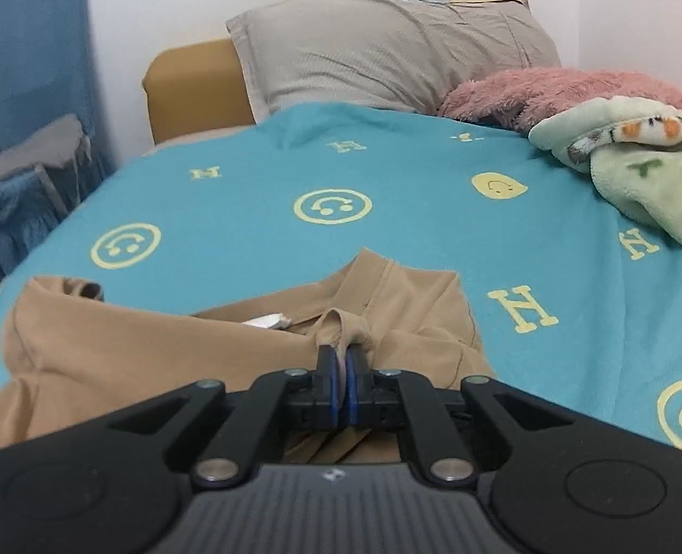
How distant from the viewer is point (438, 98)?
68.9 centimetres

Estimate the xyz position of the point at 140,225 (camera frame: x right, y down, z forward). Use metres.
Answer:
(-0.210, -0.053, 0.381)

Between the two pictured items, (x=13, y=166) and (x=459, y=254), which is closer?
(x=459, y=254)

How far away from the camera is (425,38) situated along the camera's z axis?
659 millimetres

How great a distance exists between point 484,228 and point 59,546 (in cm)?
36.5

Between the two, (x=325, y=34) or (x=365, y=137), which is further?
(x=325, y=34)

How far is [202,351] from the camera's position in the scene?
0.477ft

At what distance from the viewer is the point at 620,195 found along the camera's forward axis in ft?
1.134

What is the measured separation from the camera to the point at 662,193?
0.981 ft

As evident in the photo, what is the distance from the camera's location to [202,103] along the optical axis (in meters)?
0.740

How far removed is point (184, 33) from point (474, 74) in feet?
2.227

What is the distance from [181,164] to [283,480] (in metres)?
0.566

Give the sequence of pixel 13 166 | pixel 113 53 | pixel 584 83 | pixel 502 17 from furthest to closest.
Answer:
pixel 113 53
pixel 502 17
pixel 13 166
pixel 584 83

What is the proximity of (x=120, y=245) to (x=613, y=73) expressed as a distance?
0.676m

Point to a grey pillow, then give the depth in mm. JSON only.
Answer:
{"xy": [394, 49], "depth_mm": 658}

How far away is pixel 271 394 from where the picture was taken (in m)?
0.087

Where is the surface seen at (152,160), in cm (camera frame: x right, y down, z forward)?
(-30.1, -18.4, 57.4)

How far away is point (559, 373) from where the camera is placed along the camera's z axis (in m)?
0.203

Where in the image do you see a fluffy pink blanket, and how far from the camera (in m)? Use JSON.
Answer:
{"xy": [571, 91], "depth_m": 0.448}
